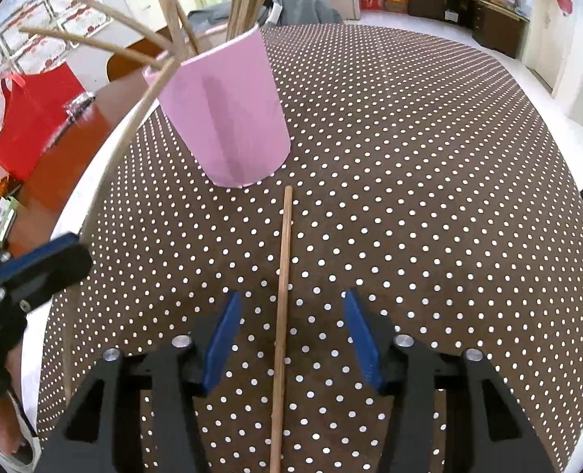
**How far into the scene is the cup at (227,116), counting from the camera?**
5.6 in

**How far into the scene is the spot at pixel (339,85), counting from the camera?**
9.4 in

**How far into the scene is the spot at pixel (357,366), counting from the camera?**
4.7 in

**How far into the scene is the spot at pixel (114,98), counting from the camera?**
16.5 in

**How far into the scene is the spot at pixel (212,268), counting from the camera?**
6.4 in

